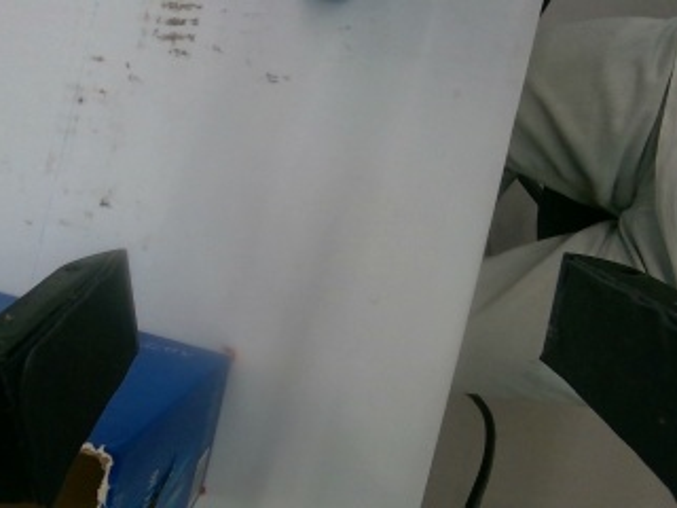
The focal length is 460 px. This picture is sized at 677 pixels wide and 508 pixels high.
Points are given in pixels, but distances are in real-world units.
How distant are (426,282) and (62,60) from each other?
29.6 centimetres

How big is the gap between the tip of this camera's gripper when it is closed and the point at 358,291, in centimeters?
19.2

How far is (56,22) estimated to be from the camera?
0.31 m

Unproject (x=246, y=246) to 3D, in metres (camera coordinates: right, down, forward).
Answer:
(-0.062, -0.005, 0.304)

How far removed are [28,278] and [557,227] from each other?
1.737ft

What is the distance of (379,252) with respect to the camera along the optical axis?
12.04 inches

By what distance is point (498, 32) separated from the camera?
1.021ft

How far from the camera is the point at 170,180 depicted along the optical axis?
0.30 metres

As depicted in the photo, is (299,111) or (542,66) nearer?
(299,111)

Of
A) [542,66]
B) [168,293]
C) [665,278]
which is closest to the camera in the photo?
[168,293]

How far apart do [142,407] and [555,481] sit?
953mm

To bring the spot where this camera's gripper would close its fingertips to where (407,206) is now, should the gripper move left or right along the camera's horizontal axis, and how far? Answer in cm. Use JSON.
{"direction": "right", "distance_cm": 4.6}

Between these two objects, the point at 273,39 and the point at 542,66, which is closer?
the point at 273,39

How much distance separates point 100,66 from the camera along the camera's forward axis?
0.31 metres

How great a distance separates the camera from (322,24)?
1.015 ft

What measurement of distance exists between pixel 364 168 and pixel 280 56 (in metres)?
0.10

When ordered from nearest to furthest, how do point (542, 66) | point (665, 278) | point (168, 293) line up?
point (168, 293), point (665, 278), point (542, 66)

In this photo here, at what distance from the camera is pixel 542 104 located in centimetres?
47.2

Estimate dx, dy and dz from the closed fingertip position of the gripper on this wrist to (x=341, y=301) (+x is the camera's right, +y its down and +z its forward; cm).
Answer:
(0.3, 2.4, 19.1)

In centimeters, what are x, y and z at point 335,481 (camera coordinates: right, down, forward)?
(-0.2, 14.9, 30.1)

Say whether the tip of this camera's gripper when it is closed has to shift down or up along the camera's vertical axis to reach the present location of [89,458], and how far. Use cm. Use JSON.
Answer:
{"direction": "down", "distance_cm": 6.0}

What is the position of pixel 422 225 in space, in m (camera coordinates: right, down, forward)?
(0.054, -0.019, 0.307)

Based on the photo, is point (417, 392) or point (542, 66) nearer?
point (417, 392)

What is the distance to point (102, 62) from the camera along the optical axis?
0.31 m

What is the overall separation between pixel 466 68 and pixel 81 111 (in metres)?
0.26

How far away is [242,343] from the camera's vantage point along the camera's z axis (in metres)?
0.30

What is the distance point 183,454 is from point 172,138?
20.1cm
